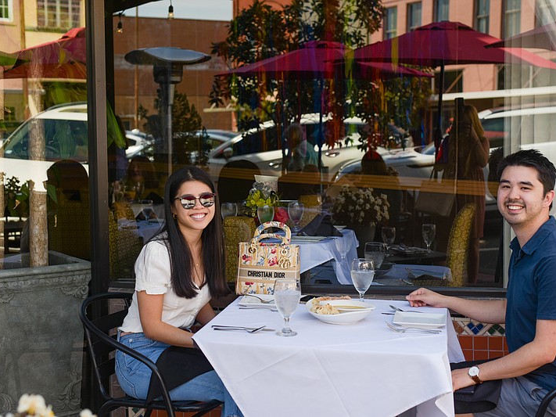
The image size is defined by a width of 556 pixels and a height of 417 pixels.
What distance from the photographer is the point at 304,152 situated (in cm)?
867

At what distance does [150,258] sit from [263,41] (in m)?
6.59

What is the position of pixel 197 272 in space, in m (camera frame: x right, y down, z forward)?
(-0.30, 0.24, 2.75)

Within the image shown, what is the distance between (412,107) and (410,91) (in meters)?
0.34

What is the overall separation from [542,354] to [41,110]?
2.62 m

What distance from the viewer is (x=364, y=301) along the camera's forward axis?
267 cm

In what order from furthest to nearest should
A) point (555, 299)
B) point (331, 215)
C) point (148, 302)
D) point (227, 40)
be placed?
point (227, 40), point (331, 215), point (148, 302), point (555, 299)

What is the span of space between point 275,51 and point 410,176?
221cm

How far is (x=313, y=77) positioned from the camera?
28.1ft

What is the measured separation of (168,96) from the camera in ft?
32.6

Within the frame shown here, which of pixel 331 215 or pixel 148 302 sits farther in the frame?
pixel 331 215

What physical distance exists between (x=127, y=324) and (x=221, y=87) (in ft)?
23.6

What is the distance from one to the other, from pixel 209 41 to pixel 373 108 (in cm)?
296

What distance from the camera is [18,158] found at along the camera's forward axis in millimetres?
3515

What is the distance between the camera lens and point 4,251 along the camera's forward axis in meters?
3.41

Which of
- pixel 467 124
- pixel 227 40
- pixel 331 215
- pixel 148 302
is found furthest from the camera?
pixel 227 40

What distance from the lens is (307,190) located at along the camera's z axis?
7.07 meters

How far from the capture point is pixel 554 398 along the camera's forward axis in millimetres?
2248

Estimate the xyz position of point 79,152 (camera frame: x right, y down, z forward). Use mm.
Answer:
(-981, -274, 3597)

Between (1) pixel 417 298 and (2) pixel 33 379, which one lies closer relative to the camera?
(1) pixel 417 298

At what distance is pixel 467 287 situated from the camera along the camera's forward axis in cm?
342

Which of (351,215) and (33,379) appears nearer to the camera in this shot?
(33,379)

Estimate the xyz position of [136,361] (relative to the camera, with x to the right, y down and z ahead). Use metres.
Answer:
(-0.51, 0.55, 2.61)
